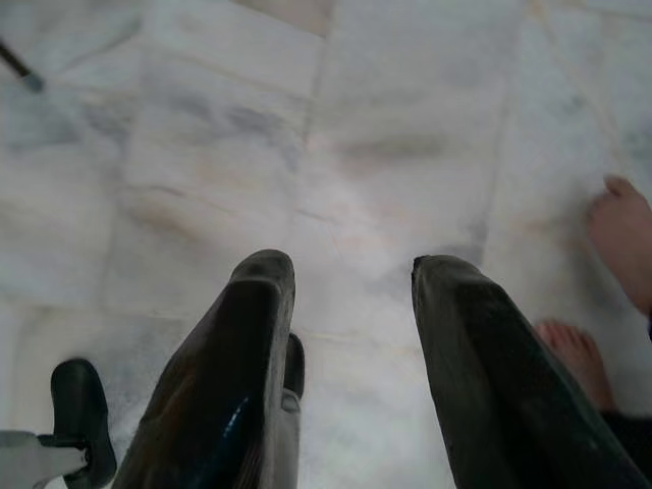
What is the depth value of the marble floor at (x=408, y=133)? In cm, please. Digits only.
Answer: 68.1
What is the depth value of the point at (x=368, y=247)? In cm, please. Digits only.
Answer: 66.4
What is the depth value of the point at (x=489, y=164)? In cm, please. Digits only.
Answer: 68.3
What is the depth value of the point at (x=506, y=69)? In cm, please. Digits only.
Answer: 69.7
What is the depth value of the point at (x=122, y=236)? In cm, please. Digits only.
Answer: 65.1
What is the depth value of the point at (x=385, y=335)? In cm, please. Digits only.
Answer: 65.1
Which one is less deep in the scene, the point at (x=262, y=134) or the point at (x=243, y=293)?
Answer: point at (x=243, y=293)
